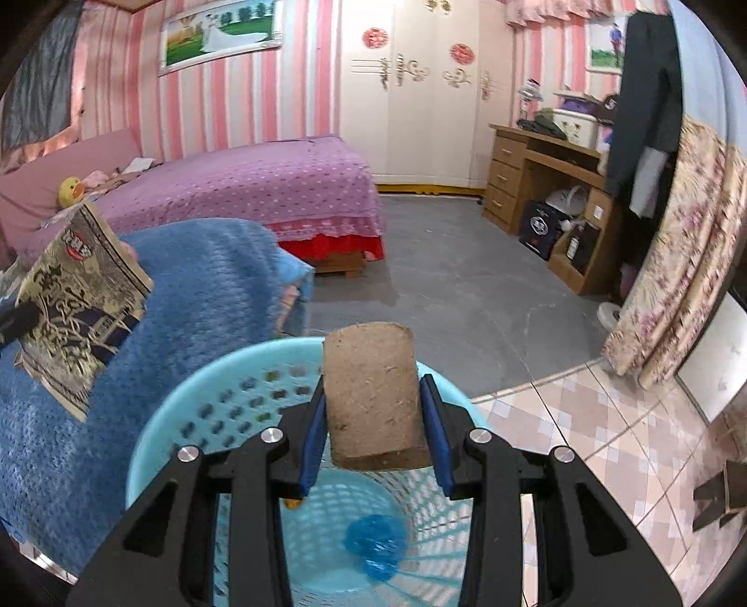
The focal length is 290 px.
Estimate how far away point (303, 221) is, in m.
0.978
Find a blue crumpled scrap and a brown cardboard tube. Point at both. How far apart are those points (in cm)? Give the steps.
Blue crumpled scrap: at (376, 544), depth ≈ 24.8 cm
Brown cardboard tube: at (371, 396), depth ≈ 9.9 cm
Gap across the image ≈ 24.2 cm
Depth gap = 24.8 − 9.9 = 14.9 cm
Distance = √(gap across the image² + depth gap²) = √(24.2² + 14.9²) = 28.4 cm
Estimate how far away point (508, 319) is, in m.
1.044
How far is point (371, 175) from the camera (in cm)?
97.0
